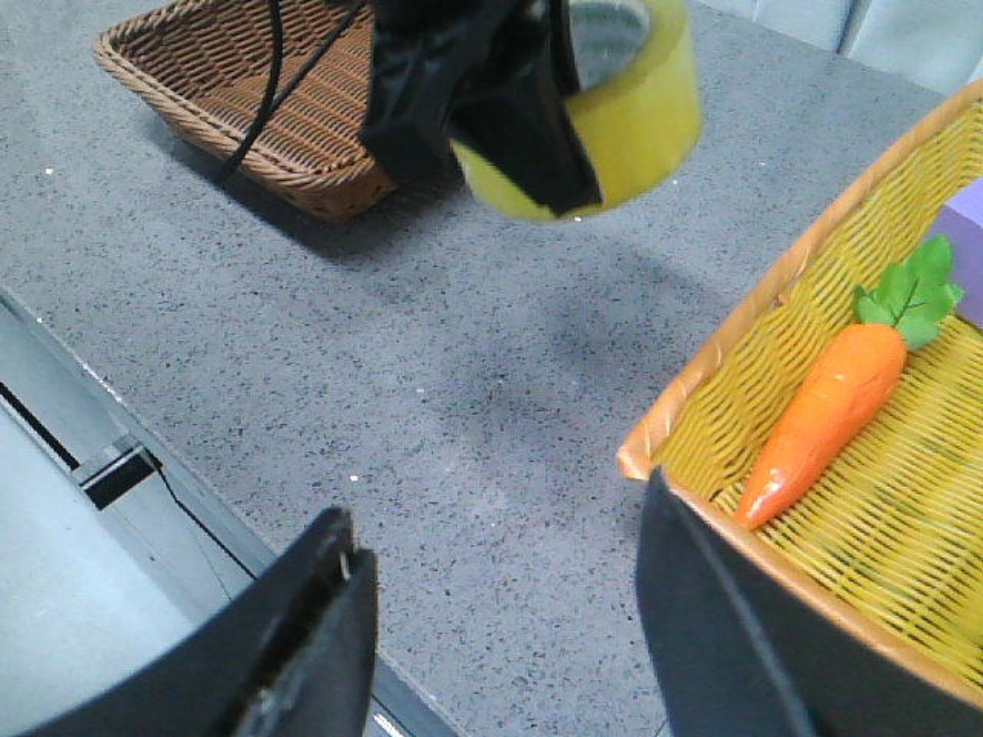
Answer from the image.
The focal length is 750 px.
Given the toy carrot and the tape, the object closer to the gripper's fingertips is the tape.
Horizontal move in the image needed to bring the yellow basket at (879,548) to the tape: left.
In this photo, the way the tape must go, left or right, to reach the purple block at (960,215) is right.
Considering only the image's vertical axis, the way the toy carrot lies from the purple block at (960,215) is down.
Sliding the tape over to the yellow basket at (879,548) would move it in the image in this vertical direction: down.
